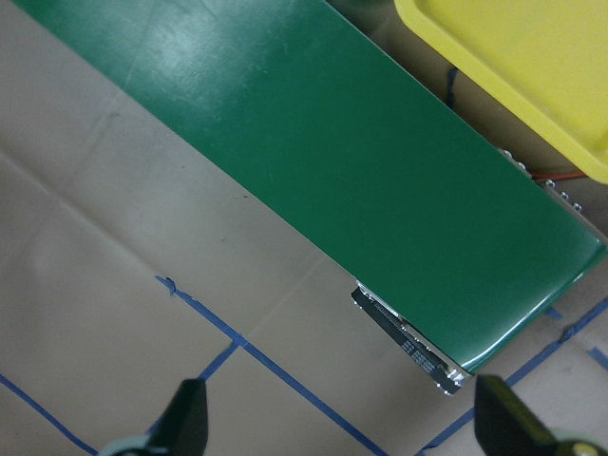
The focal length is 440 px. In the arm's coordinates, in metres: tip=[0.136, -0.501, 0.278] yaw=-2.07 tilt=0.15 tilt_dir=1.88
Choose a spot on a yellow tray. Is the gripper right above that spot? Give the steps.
Yellow tray: pixel (537, 52)
Going straight down, the gripper lands at: (347, 248)
Gap right in the picture ≈ 0.159 m
Gap up in the picture ≈ 0.157 m
Picture right, in the arm's axes = (cos(yaw), sin(yaw)) = (cos(-2.07), sin(-2.07)) = (-0.479, -0.878)
Picture up, in the arm's axes = (-sin(yaw), cos(yaw)) = (0.878, -0.479)
Move = gap right × picture right + gap up × picture up = 0.159 × (-0.479, -0.878) + 0.157 × (0.878, -0.479) = (0.062, -0.215) m
Goal = tip + move = (0.136, -0.501) + (0.062, -0.215) = (0.198, -0.716) m
Distance to move = √(0.062² + (-0.215)²) = 0.224 m
Lined up (within 0.02 m)? 0.224 ≥ 0.02, so no
